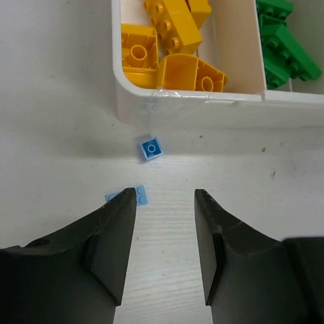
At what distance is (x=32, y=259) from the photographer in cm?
4.6

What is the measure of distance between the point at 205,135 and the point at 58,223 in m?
0.14

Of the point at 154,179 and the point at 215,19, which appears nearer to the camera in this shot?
the point at 154,179

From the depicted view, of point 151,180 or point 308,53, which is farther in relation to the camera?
point 308,53

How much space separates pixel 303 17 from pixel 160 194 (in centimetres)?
22.3

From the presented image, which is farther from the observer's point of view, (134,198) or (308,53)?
(308,53)

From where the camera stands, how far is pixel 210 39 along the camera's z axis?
0.25m

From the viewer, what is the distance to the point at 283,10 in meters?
0.25

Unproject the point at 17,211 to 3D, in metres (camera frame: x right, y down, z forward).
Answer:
(-0.103, 0.036, 0.195)

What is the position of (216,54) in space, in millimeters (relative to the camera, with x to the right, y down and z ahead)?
(52, -104, 252)

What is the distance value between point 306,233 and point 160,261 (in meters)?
0.16

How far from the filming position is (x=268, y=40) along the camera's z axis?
21.8 centimetres

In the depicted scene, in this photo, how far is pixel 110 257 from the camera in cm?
9.3

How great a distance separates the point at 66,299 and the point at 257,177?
22.3cm

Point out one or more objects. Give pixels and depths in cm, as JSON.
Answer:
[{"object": "paler lego", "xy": [142, 195], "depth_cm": 21.9}, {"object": "tray", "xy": [185, 111], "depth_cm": 17.0}]

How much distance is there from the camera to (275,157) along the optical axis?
260mm

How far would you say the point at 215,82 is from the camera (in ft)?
0.68

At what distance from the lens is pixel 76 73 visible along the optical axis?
0.22 meters
